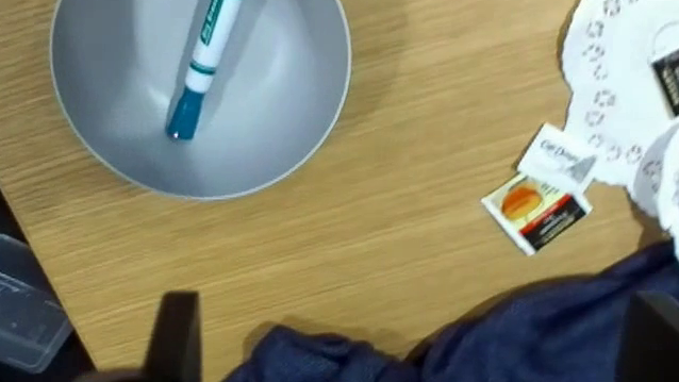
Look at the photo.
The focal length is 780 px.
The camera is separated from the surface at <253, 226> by 0.57 meters.
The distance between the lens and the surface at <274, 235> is 0.57 meters.
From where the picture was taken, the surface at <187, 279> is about 0.58 meters away.
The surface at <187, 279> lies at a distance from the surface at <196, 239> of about 0.03 meters.
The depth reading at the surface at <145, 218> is 0.55 meters.
